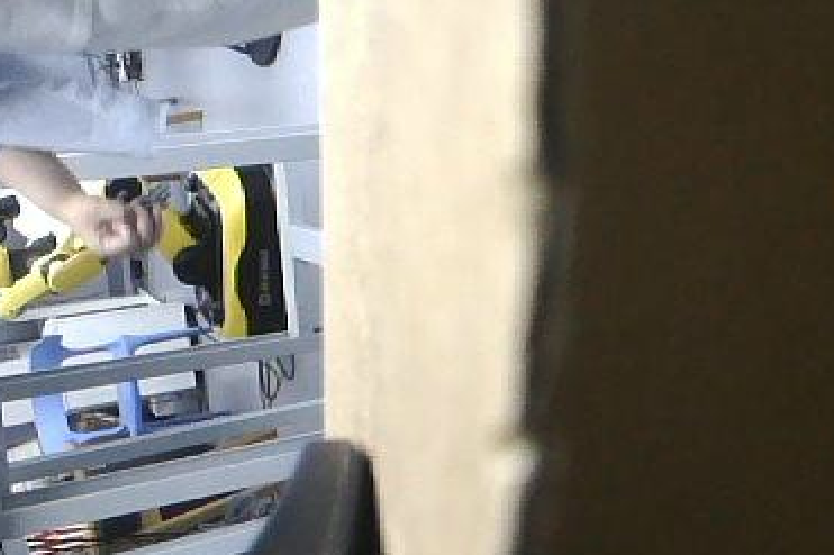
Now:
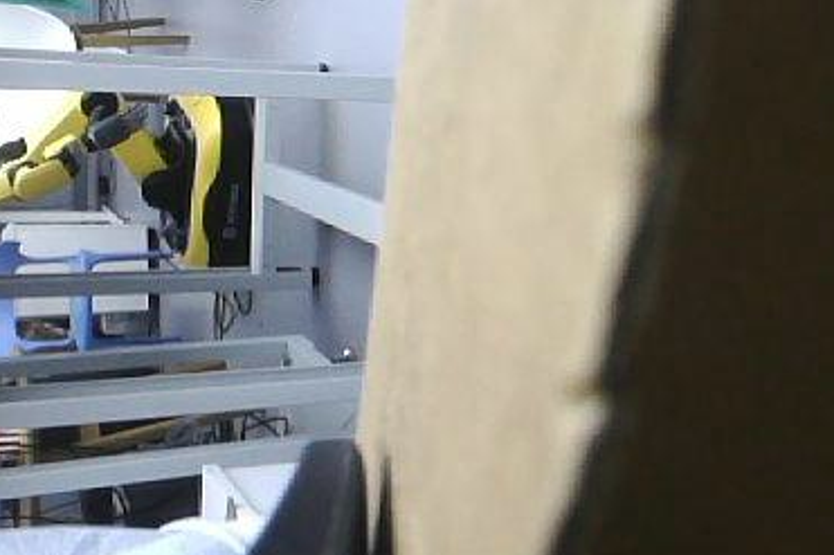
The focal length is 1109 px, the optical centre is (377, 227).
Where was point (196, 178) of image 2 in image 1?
[225, 250]
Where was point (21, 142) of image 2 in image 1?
[51, 237]
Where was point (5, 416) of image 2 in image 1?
[65, 512]
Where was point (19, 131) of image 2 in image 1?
[47, 226]
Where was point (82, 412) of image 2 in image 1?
[140, 497]
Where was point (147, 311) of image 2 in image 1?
[194, 388]
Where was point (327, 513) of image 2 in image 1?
on the gripper
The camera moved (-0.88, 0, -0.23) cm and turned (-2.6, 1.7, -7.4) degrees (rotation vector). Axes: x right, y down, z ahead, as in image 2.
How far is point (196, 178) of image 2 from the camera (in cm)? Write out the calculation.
In image 1: (225, 250)
Lens distortion: small
Without the rotation = (225, 250) rotated by (2.6, -1.7, 7.4) degrees = (193, 178)
Shift in x = 193 − 196 = -3 px, too small to triangulate
Depth by eye ≈ 325.7 cm
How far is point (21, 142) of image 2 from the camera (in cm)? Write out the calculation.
In image 1: (51, 237)
Lens distortion: small
Without the rotation = (51, 237) rotated by (2.6, -1.7, 7.4) degrees = (19, 142)
Shift in x = 19 − 21 = -2 px, too small to triangulate
Depth by eye ≈ 327.2 cm
